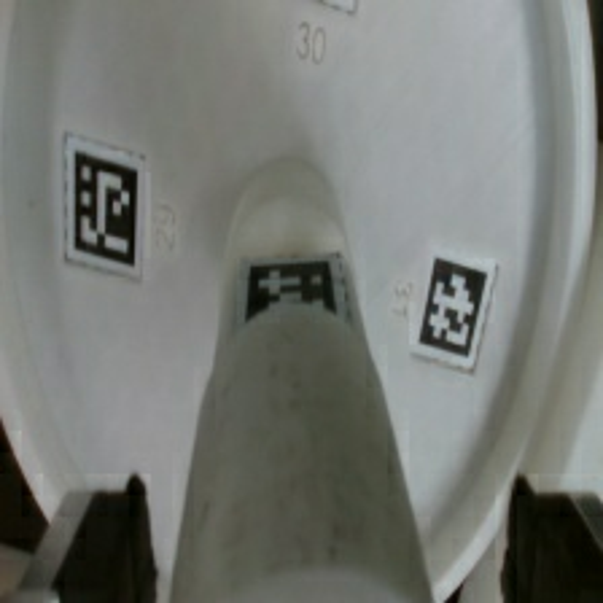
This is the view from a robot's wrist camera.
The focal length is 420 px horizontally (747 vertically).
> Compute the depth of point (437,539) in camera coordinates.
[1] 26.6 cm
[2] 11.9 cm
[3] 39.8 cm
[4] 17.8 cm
4
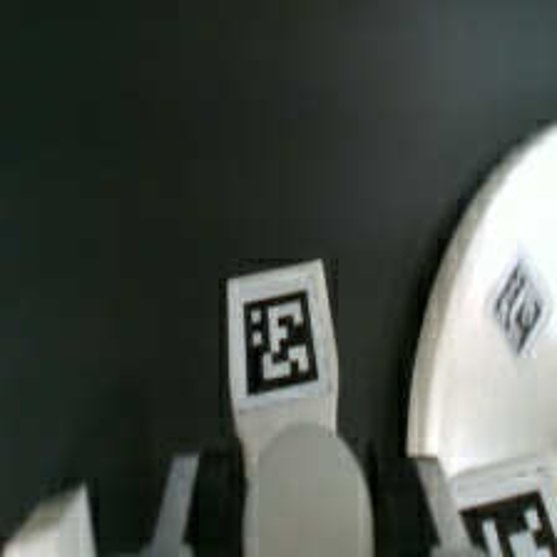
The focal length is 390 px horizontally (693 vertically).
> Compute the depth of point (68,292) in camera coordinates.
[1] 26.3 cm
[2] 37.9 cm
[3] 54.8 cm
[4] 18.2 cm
4
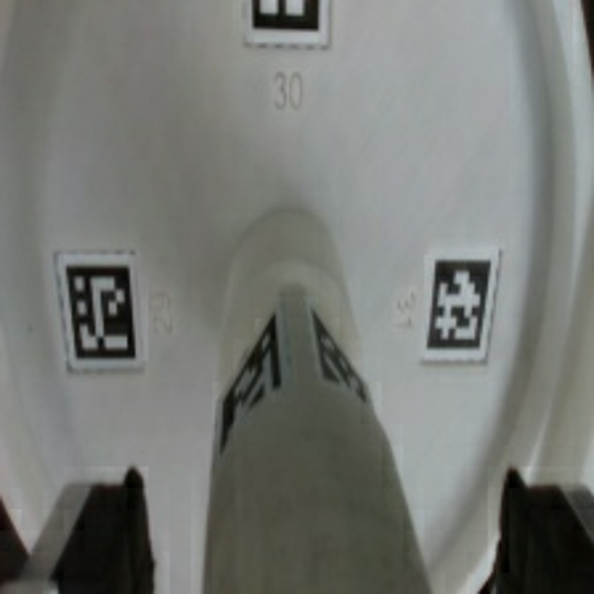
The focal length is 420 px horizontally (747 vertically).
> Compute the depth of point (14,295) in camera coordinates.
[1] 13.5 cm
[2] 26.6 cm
1
